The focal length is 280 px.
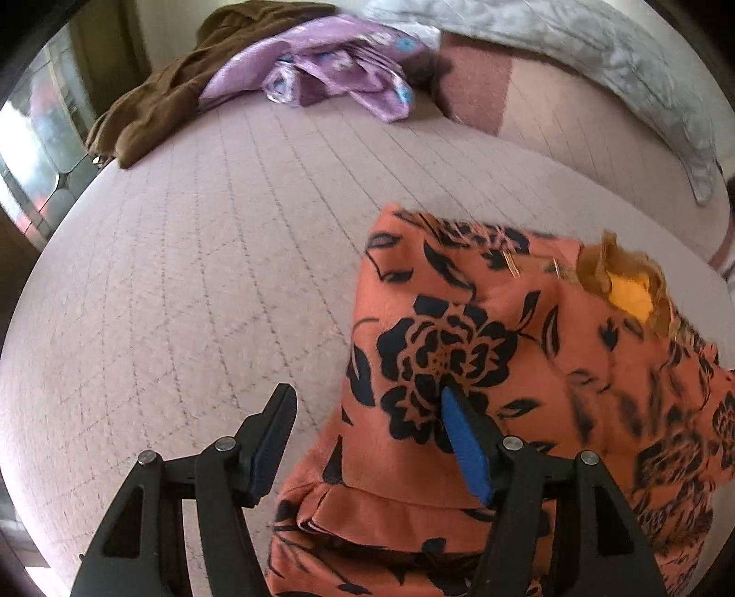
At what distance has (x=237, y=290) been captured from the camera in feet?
0.520

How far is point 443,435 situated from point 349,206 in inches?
6.38

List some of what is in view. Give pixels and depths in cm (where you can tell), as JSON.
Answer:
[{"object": "pink quilted bed", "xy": [206, 274], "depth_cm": 16.3}, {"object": "purple garment", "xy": [336, 69]}]

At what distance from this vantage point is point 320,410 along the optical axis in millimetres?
131

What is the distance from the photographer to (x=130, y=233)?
182mm

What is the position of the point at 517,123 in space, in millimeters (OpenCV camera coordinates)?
(207, -266, 277)

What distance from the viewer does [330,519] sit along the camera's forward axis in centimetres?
9.0

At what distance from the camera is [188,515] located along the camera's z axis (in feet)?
0.320

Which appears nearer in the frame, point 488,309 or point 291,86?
point 488,309

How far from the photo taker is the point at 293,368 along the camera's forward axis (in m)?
0.140

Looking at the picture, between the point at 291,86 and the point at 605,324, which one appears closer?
the point at 605,324

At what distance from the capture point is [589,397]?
0.392 ft

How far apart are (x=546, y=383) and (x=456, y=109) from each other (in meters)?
0.372

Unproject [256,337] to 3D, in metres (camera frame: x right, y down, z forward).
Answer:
(-0.060, 0.011, 0.146)

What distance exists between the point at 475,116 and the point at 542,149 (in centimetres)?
10.7

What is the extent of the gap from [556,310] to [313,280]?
0.151 meters

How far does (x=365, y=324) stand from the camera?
0.132 meters

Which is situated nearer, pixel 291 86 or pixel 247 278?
pixel 247 278
